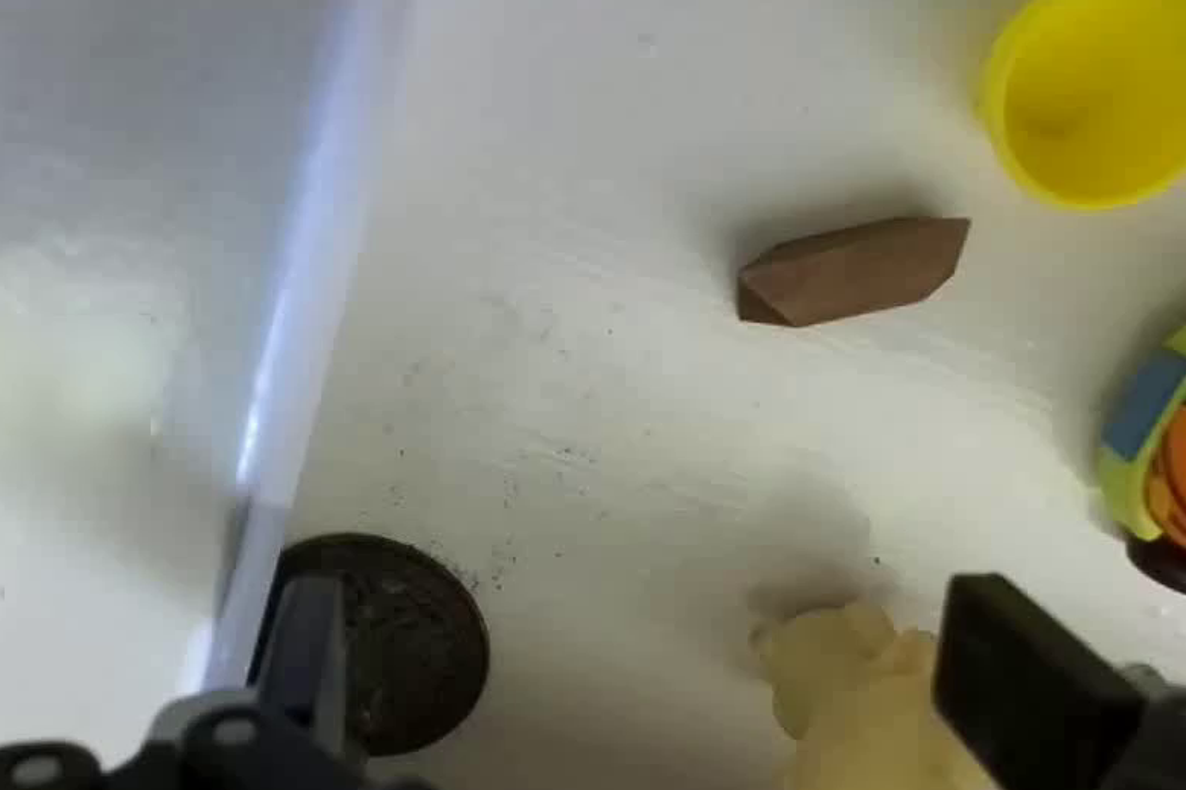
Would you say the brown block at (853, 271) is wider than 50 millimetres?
No.
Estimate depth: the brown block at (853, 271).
325 millimetres.
